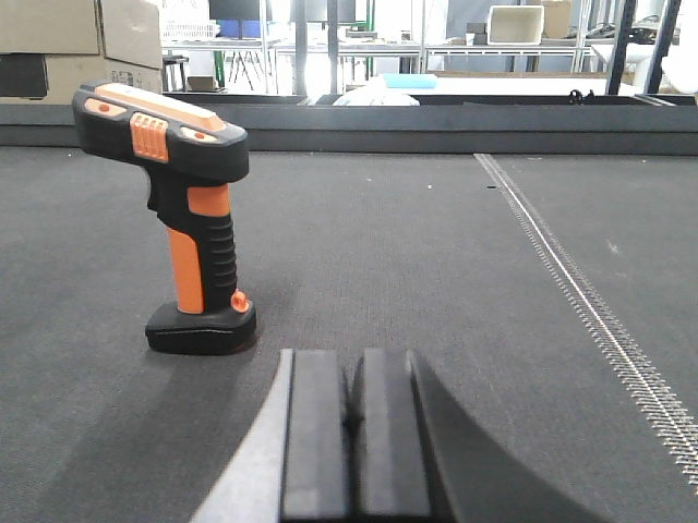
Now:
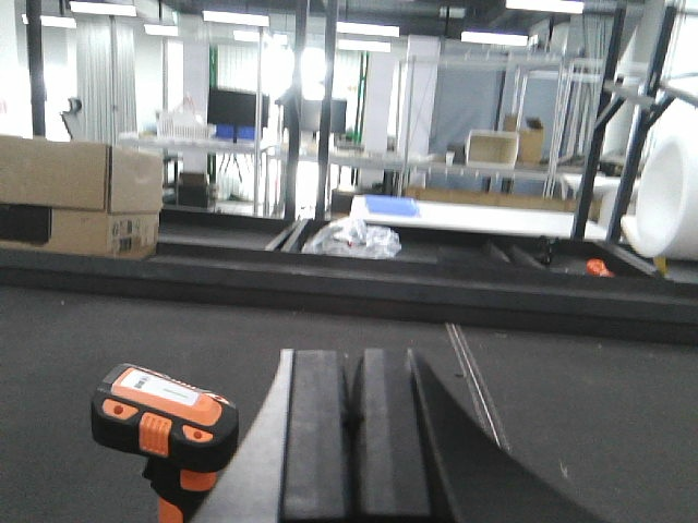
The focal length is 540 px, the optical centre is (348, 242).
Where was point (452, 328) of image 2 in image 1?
[481, 156]
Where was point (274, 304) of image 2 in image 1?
[289, 146]
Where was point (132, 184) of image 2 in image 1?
[127, 29]
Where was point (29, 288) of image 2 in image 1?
[35, 145]
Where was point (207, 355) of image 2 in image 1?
hidden
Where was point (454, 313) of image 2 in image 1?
[482, 142]
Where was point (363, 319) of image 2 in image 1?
[385, 154]
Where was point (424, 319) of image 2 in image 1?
[451, 150]
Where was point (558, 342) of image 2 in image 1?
[599, 160]
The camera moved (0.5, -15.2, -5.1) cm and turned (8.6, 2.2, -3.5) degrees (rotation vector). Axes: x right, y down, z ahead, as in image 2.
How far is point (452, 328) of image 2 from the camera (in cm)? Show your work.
Match in image 1: (481, 156)
Lens distortion: small
Corrected for the turn = (481, 156) rotated by (-8.6, -2.2, 3.5) degrees = (460, 246)
Shift in y = 246 - 328 = -82 px
Pixels from centre = 246 - 242 = 4 px
Depth = (focal length × move down - pixels from centre × move ahead) / shift = (540 × (-15.2) - 4 × (-5.1)) / (-82) = (-8208 - (-20.4)) / (-82) = -8187.6 / (-82) = 99.8 cm
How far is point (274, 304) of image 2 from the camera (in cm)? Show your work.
Match in image 1: (289, 146)
Lens distortion: small
Corrected for the turn = (289, 146) rotated by (-8.6, -2.2, 3.5) degrees = (272, 224)
Shift in y = 224 - 304 = -80 px
Pixels from centre = 224 - 242 = -18 px
Depth = (focal length × move down - pixels from centre × move ahead) / shift = (540 × (-15.2) - (-18) × (-5.1)) / (-80) = (-8208 - 91.8) / (-80) = -8299.8 / (-80) = 103.7 cm
